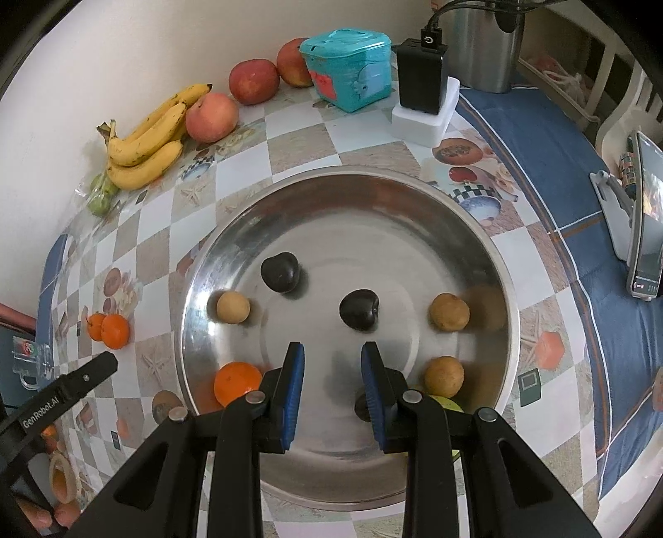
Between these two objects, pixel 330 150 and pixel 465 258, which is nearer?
pixel 465 258

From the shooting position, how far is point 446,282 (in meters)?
0.166

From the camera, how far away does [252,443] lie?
5.8 centimetres

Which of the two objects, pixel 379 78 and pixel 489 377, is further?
pixel 379 78

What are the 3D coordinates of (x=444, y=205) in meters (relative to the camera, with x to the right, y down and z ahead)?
(0.076, -0.053, 0.152)

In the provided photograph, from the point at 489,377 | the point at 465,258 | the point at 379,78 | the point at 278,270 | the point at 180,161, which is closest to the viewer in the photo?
the point at 489,377

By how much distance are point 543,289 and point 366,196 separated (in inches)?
6.30

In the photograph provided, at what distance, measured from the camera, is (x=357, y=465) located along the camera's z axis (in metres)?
0.140

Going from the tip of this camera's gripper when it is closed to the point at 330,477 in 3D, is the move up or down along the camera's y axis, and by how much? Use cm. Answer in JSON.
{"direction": "down", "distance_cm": 9.2}

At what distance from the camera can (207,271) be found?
0.185 m

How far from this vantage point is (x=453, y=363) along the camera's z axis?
0.135 metres

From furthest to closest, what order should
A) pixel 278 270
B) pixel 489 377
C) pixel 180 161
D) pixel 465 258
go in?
pixel 180 161
pixel 278 270
pixel 465 258
pixel 489 377

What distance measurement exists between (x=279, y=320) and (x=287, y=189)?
100mm

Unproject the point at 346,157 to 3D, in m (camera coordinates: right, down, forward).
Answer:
(0.016, -0.120, 0.220)

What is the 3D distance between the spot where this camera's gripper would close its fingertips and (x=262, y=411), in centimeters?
6.1

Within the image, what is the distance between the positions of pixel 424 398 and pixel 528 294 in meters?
0.146

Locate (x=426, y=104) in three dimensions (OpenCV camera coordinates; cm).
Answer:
(8.6, -16.0, 17.2)

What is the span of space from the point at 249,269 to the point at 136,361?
0.575 ft

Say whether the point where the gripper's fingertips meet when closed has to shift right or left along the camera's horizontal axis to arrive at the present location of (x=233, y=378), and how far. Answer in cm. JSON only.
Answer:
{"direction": "left", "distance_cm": 6.6}

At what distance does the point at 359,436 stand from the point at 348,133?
10.77 inches

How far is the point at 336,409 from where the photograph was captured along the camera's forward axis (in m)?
0.161

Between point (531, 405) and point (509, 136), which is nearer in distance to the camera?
point (531, 405)

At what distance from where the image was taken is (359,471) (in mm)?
135

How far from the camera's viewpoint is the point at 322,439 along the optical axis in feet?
0.510

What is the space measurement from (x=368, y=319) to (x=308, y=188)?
108 millimetres

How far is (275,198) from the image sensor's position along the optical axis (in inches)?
7.33

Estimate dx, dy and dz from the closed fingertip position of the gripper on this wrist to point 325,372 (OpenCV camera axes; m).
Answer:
(-0.004, 0.025, 0.041)
